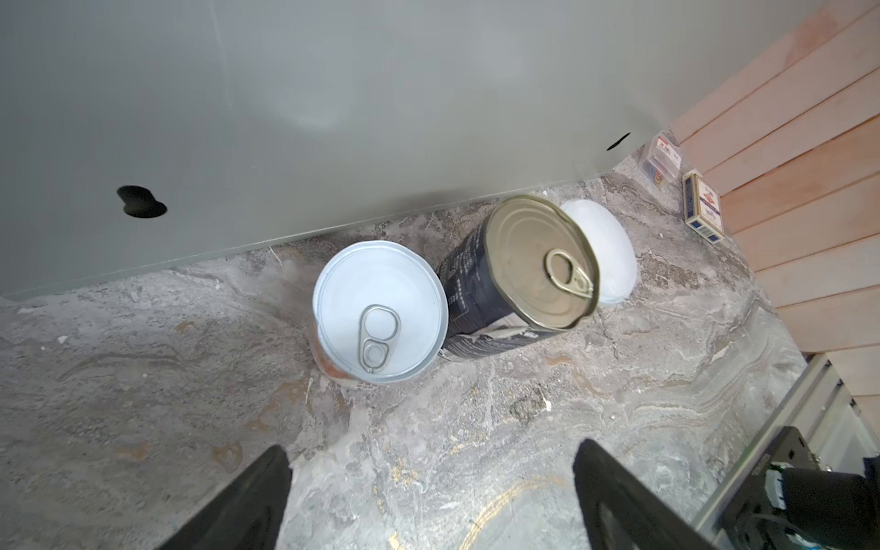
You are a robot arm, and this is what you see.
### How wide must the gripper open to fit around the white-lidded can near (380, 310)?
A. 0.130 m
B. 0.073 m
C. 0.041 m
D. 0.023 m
B

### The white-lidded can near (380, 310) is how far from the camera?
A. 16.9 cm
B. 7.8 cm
A

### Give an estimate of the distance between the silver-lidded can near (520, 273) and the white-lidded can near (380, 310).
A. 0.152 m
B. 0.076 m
B

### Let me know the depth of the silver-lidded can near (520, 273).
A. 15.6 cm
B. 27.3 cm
A

